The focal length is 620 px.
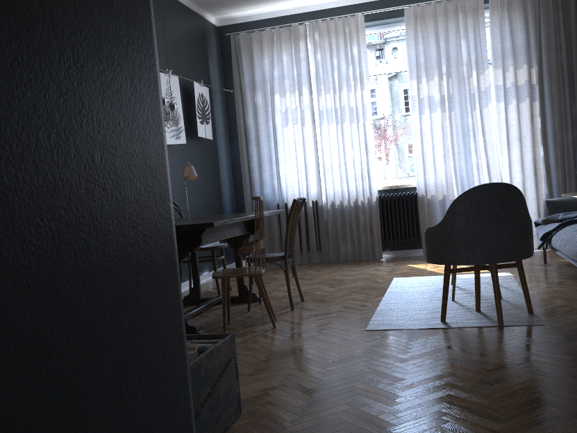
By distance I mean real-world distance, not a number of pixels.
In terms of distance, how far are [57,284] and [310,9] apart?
21.5 feet

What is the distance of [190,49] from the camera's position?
6680 millimetres

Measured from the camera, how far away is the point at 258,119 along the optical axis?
734cm

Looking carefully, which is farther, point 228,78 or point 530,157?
point 228,78

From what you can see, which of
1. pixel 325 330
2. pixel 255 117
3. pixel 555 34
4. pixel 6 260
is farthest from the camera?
pixel 255 117

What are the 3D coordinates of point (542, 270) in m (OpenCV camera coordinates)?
(2.18, 0.46, 5.25)

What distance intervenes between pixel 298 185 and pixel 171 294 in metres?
5.54

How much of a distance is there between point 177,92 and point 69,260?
4.96 m

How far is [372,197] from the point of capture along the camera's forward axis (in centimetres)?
698

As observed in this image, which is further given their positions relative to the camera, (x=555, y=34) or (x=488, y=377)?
(x=555, y=34)

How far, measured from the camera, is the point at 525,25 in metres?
6.51

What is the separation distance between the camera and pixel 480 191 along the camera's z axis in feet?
11.1

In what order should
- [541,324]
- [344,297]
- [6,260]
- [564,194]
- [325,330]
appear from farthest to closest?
[564,194]
[344,297]
[325,330]
[541,324]
[6,260]

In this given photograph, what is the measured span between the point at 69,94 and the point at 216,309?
360cm

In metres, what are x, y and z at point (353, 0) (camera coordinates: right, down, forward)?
(0.74, -2.47, 7.10)

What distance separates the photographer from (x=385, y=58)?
728 centimetres

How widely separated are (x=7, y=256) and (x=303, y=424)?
4.75 feet

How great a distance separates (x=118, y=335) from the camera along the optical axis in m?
1.45

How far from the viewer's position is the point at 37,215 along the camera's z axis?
1203 millimetres

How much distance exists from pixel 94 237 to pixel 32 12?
0.48 meters

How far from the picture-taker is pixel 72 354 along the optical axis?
50.1 inches

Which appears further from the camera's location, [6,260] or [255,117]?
[255,117]

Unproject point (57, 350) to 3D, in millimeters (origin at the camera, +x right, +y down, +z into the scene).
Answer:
(-461, 267, 1227)
